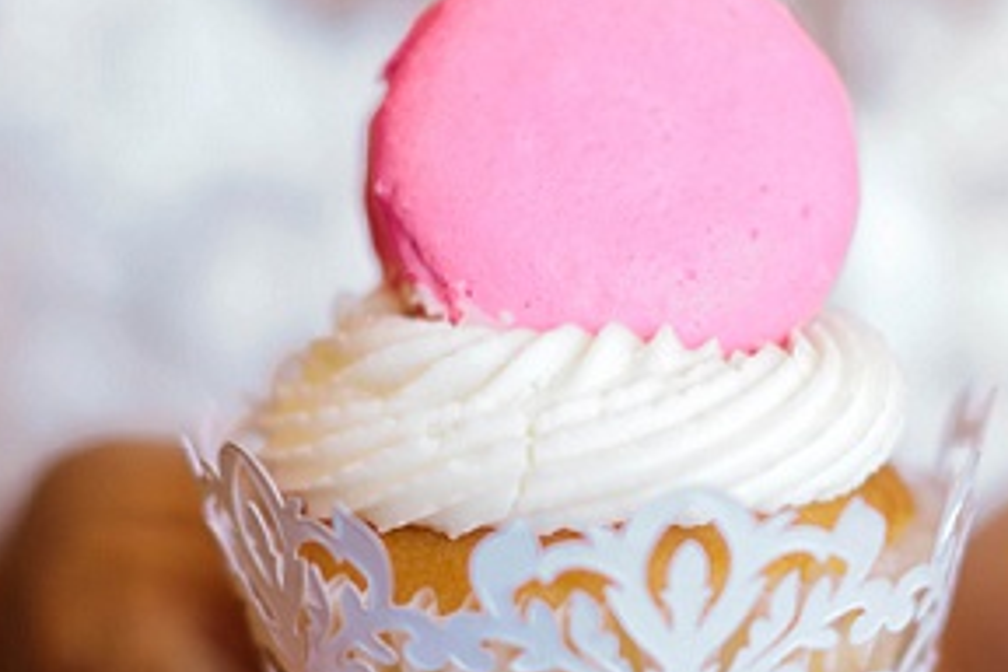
The pink macaron @ [614, 152] and the white frosting swirl @ [572, 421] are 29 mm apart.
At full length, the white frosting swirl @ [572, 421] measures close to 63 mm.
In this image, the depth of the white frosting swirl @ [572, 421] is roughly 301 mm.
